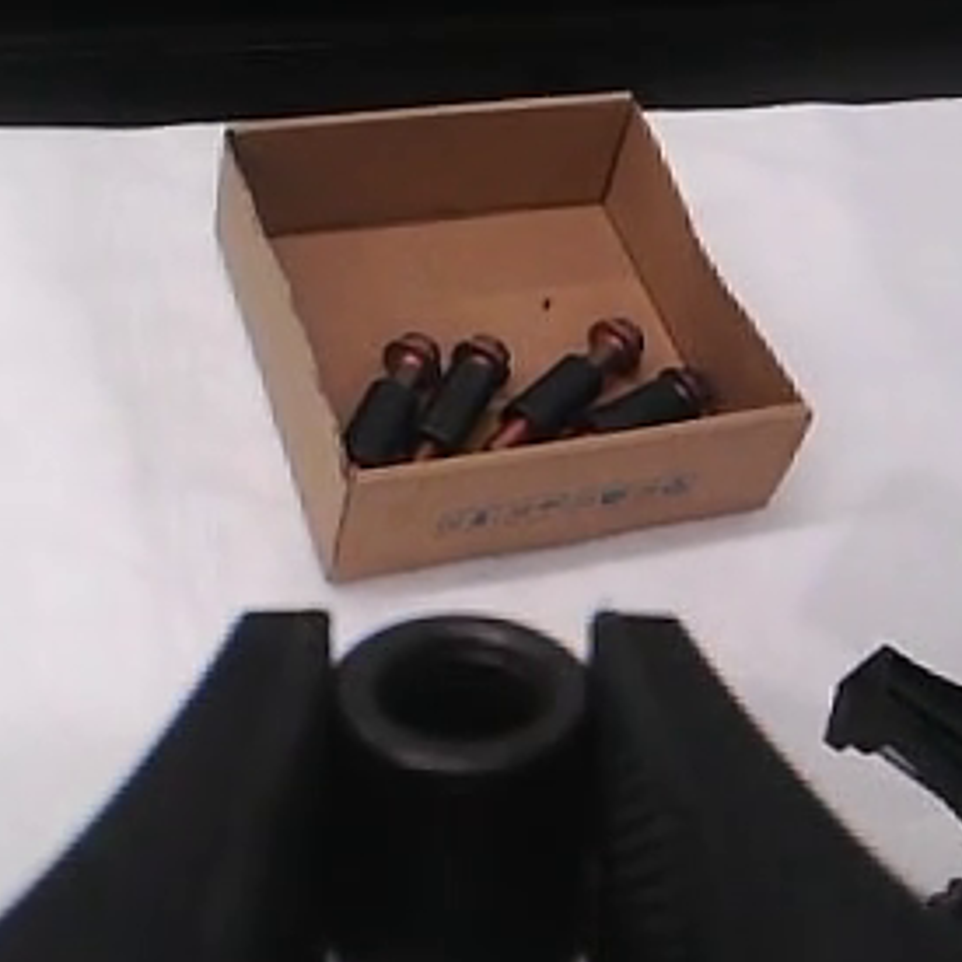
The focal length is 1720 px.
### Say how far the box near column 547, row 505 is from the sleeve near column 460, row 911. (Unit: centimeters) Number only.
41.3

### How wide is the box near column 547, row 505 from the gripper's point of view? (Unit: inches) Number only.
6.2

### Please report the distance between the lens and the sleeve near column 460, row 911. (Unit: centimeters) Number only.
10.5

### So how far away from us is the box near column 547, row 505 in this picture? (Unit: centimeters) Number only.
51.6

